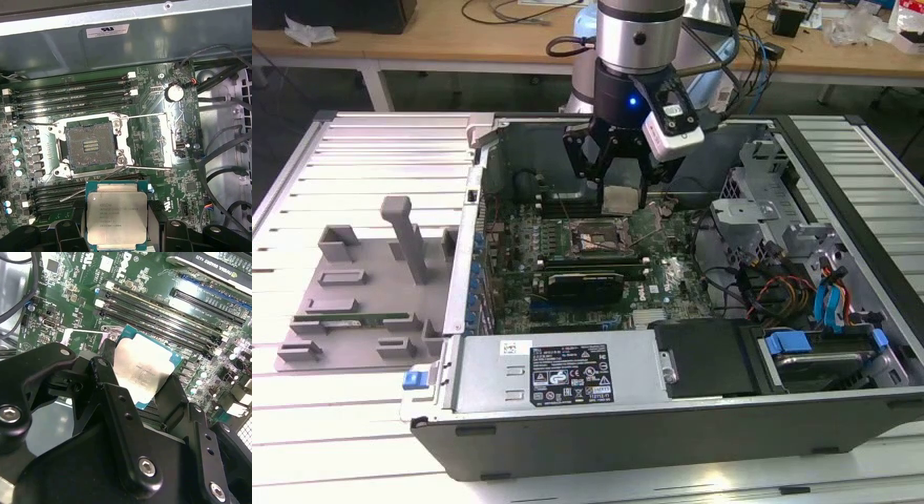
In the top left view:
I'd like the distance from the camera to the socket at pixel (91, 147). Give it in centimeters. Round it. Around 26 cm.
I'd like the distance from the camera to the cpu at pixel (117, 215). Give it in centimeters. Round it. Around 14 cm.
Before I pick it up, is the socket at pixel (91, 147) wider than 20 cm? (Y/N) N.
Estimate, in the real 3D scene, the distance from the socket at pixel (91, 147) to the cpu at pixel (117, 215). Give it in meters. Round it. Around 0.13 m.
